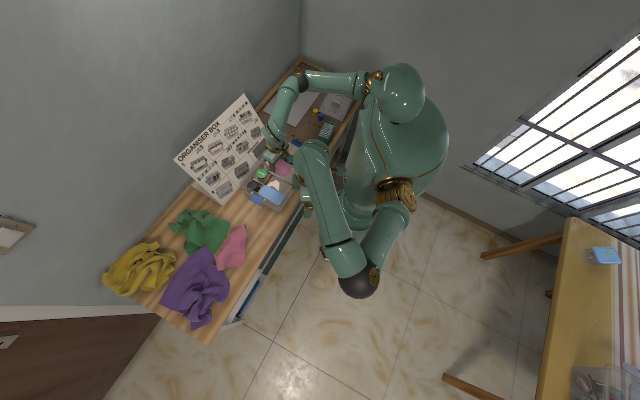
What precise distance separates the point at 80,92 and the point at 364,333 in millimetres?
1872

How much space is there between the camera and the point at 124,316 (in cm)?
123.3

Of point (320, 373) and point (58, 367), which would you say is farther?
point (320, 373)

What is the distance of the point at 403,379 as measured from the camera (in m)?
1.629

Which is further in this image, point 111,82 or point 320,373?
point 320,373

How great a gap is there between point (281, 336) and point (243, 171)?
3.839 ft

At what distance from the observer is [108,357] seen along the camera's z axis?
4.190ft

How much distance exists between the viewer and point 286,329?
1.673 metres

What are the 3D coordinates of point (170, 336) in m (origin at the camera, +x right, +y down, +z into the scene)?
(-0.974, 0.889, 1.588)

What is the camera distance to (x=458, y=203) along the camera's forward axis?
2.044m

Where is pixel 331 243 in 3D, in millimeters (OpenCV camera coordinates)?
(24, 91, 512)

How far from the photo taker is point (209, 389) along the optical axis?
4.927 feet

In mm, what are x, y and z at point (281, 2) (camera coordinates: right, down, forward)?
(-181, -931, 1149)

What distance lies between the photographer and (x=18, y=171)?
56.7 cm

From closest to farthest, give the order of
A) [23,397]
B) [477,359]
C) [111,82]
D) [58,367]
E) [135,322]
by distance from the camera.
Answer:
[111,82] → [23,397] → [58,367] → [135,322] → [477,359]

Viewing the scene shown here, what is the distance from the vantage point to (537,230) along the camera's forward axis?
6.120ft

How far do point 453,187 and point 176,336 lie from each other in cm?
224.4

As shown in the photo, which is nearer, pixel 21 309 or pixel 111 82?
pixel 111 82

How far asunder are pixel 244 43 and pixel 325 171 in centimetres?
87.6

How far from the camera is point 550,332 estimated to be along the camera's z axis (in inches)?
44.08

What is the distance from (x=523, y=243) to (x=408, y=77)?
167.5cm

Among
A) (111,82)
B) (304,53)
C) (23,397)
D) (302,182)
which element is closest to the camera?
(302,182)

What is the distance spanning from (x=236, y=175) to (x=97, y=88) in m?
0.578
